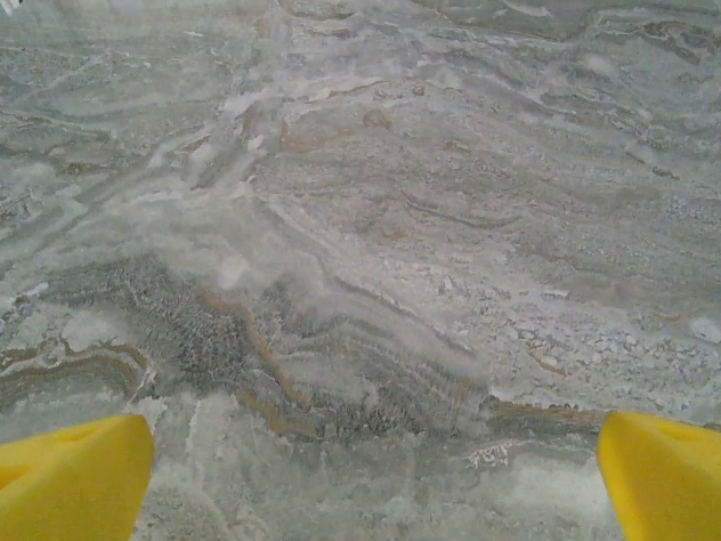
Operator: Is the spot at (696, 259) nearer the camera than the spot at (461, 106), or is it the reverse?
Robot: The spot at (696, 259)
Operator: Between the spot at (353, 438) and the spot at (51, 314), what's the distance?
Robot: Roughly 4.7 inches
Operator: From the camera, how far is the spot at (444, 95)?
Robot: Roughly 9.4 inches
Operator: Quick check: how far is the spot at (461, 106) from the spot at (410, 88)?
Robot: Roughly 1.2 inches
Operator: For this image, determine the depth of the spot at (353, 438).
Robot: Roughly 5.5 inches
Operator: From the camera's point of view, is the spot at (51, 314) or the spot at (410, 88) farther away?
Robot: The spot at (410, 88)
